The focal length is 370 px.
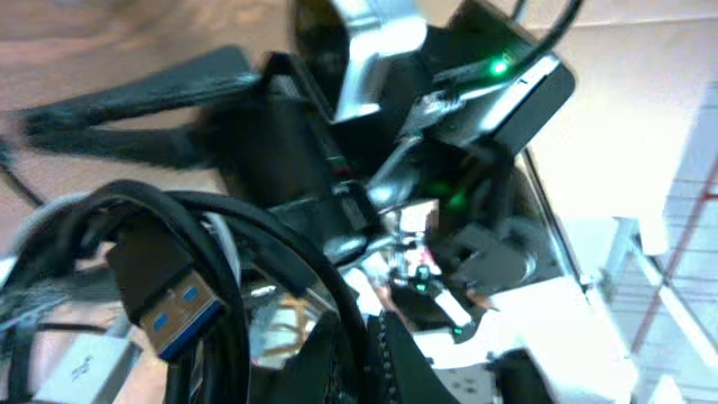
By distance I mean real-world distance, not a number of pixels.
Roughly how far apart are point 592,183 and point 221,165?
2.763ft

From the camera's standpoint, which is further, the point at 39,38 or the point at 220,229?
the point at 39,38

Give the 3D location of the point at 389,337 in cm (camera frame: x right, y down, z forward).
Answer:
(0.6, 2.9, 7.8)

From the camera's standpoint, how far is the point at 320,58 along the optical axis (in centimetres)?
11.8

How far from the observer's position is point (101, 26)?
313mm

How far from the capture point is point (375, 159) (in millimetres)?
148

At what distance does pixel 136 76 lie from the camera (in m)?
0.352

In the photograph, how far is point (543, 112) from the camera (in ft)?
0.633

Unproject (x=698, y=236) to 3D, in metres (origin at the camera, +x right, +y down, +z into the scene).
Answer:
(2.547, 0.256, 2.728)

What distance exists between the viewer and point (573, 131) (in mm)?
751

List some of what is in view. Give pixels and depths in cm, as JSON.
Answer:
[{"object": "blue tongue", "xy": [190, 329], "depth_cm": 10.2}]

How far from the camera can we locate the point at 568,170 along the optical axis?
0.790 m

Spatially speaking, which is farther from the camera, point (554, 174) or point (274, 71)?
point (554, 174)

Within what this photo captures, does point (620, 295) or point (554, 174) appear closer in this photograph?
point (554, 174)

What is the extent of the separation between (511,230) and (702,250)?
3599mm

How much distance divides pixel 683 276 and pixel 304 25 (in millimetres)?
3855

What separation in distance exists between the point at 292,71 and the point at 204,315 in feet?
0.352

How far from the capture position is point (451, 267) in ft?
0.735
